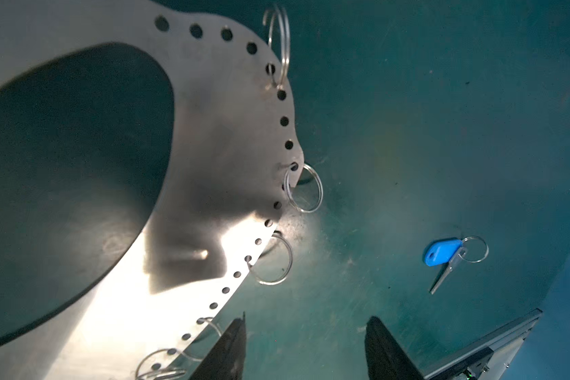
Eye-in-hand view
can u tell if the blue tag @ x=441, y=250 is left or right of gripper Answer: right
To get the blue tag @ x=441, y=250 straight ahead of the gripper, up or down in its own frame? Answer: down
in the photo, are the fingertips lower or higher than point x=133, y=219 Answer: lower
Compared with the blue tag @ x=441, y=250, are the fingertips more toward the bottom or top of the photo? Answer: bottom
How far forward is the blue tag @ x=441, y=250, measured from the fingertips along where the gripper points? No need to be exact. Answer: roughly 10 centimetres
